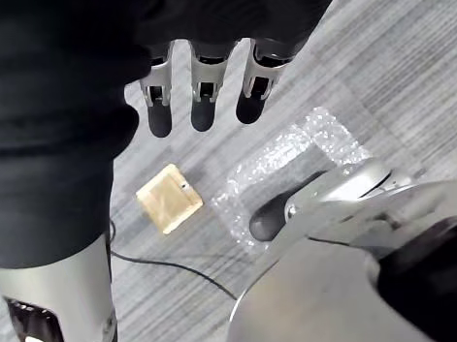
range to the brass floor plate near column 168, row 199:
614 mm
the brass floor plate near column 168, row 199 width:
109 mm
